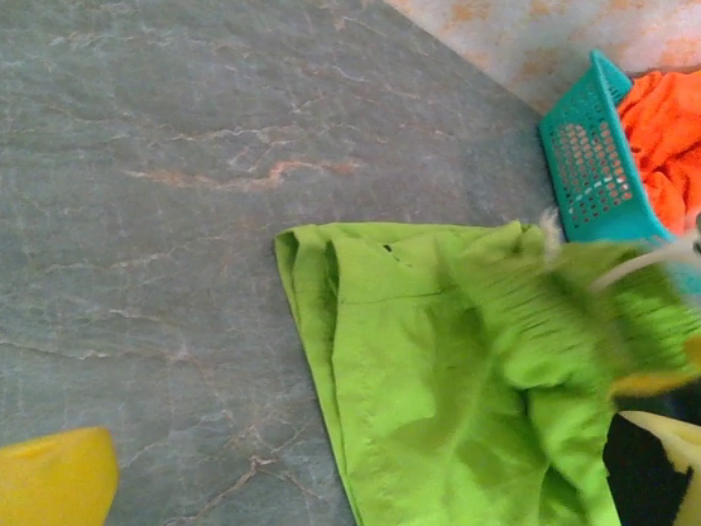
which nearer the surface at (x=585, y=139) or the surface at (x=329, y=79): surface at (x=329, y=79)
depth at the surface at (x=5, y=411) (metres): 0.20
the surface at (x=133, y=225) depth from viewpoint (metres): 0.26
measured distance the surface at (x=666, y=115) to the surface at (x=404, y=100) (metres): 0.41
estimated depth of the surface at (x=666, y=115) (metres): 0.65
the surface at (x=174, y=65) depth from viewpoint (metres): 0.31
